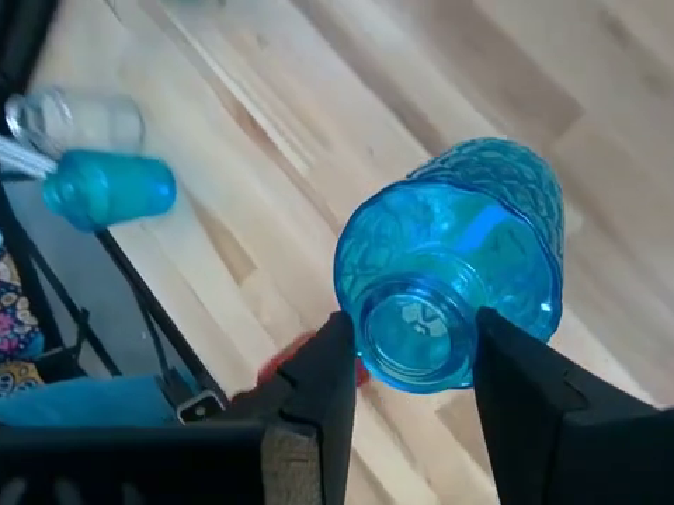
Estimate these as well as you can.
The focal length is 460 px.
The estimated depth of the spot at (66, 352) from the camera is 205.6 centimetres.
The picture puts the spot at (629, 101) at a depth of 25.1 centimetres.
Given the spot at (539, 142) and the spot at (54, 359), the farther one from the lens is the spot at (54, 359).
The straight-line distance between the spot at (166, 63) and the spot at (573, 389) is 45.9 centimetres.
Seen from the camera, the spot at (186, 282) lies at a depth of 47.0 centimetres.
